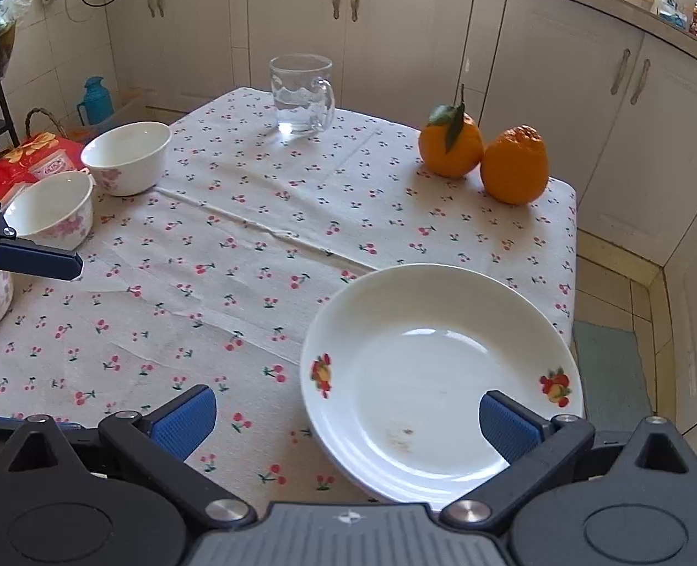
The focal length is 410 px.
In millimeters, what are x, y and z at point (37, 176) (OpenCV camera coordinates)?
(-489, -174, 495)

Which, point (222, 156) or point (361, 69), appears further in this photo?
point (361, 69)

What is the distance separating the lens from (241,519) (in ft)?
0.170

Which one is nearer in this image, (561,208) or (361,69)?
(561,208)

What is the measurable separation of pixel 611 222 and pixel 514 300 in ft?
3.597

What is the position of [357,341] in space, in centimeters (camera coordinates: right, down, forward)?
(0.7, 4.1, 28.5)

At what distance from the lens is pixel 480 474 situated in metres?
0.222

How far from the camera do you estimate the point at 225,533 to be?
47 millimetres

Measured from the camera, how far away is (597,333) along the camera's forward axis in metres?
1.009

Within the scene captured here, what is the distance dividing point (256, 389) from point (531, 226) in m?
0.338

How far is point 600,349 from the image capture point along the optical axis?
0.971 meters

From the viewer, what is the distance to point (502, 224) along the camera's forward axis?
16.41 inches

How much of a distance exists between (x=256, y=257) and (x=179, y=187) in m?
0.154

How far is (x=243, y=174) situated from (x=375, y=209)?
158 millimetres

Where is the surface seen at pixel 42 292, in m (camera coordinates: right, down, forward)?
(-0.289, 0.006, 0.309)

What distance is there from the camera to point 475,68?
3.292ft

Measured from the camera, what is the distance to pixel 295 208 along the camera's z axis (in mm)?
408

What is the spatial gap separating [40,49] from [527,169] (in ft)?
6.123

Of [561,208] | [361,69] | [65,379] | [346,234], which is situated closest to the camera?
[65,379]

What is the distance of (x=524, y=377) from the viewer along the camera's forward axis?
26.5 centimetres

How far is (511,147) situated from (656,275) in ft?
3.677

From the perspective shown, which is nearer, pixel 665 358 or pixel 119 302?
pixel 119 302

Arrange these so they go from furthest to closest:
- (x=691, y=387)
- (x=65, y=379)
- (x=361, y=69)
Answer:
(x=361, y=69) > (x=691, y=387) > (x=65, y=379)
